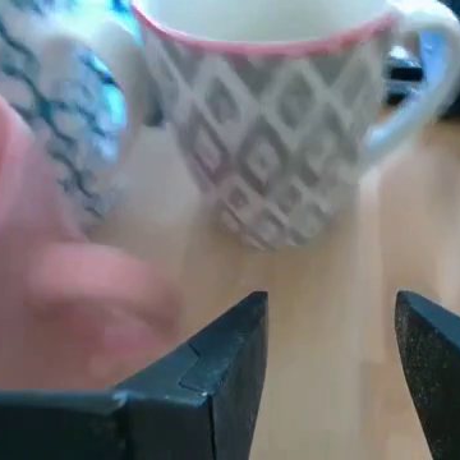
What's the sideways correction so the jaws line up with the handle located at <429, 18>? Answer in inches.

right 1.3

The gripper must shift which way to line up with the blue-flowered mug, left or right?

left

In the approach direction, what's the distance between the fingertips and the handle located at <429, 18>? Answer in inches. Just the number.

2.0

